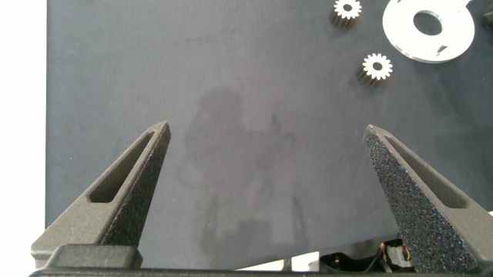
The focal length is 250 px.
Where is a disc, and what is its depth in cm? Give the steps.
Position in the image: (400, 31)
Edge pixels: (384, 31), (474, 31)
Size in pixels = 474 - 384 = 90 px
Actual size: about 14.0 cm
Depth = focal length * actual size / size in pixels = 250 * 14.0 / 90 = 38.9 cm
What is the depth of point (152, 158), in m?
0.100
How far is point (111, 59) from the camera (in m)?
0.387
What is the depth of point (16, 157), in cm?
34.6
